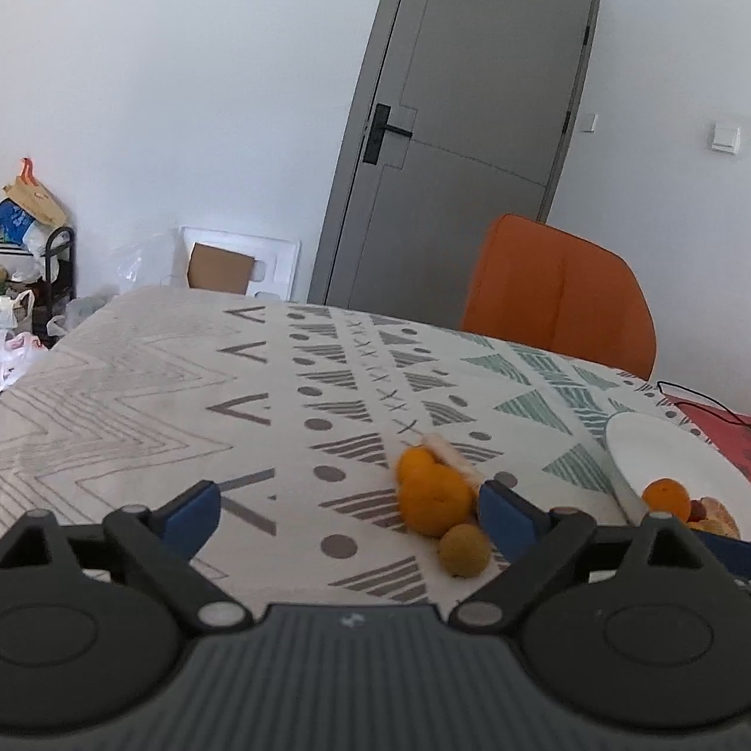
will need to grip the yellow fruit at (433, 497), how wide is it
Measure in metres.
About 0.038 m, judging by the image.
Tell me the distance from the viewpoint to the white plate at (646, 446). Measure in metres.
Maybe 0.330 m.
